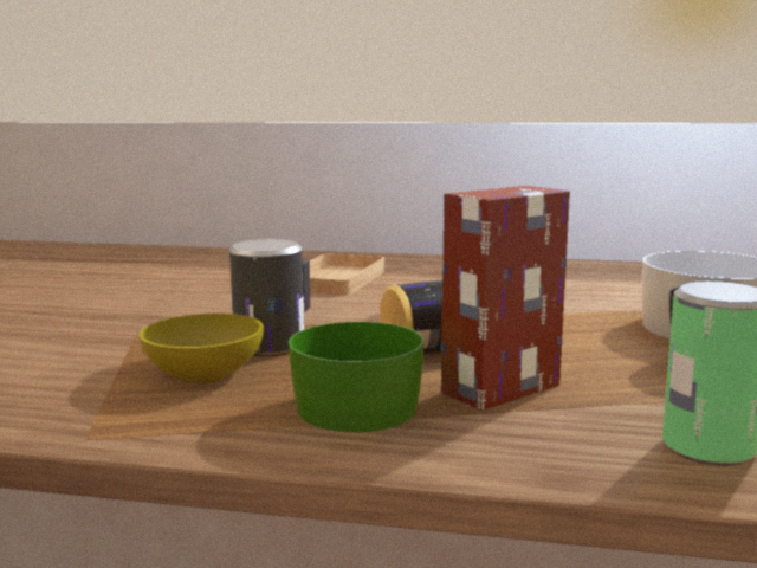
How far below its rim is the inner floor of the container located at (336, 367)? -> 54 mm.
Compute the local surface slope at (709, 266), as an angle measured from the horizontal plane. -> 89 deg.
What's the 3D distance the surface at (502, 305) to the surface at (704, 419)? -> 178 mm.
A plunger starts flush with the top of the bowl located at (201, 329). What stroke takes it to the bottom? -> 41 mm.
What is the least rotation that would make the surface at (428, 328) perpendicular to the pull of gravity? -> 90 deg.
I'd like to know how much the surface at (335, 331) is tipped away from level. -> 89 deg.
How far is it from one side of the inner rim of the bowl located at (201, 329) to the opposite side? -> 108 mm.
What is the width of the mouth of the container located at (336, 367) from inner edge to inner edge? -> 109 mm.
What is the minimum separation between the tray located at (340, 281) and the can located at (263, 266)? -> 195 mm.
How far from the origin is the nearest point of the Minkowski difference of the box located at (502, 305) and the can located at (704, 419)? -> 122 mm.
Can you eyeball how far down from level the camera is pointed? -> 13 deg.
